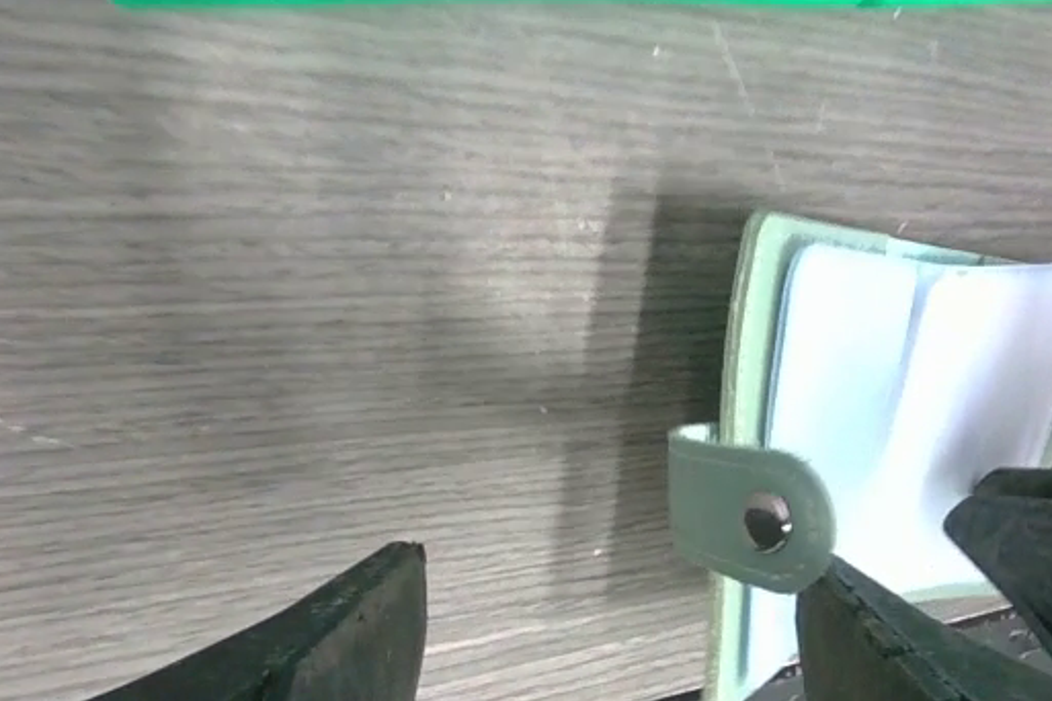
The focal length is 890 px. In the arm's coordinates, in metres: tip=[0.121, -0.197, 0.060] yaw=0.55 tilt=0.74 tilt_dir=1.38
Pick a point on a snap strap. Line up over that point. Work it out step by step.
Snap strap: pixel (755, 515)
Where the gripper would land: (491, 486)
Error right in the image ≈ 0.023 m
Error up in the image ≈ 0.009 m (measured in the arm's xy plane; from this camera angle, the point appears below the landing spot)
Image right, in the arm's axes = (cos(yaw), sin(yaw)) = (cos(0.55), sin(0.55)) = (0.853, 0.523)
Image up, in the arm's axes = (-sin(yaw), cos(yaw)) = (-0.523, 0.853)
Move = error right · image right + error up · image up = 0.023 · (0.853, 0.523) + 0.009 · (-0.523, 0.853) = (0.015, 0.020) m
Target = tip + move = (0.121, -0.197) + (0.015, 0.020) = (0.136, -0.177) m
Distance to move = √(0.015² + 0.020²) = 0.025 m
Lined up already (within 0.02 m)? 0.025 ≥ 0.02, so no
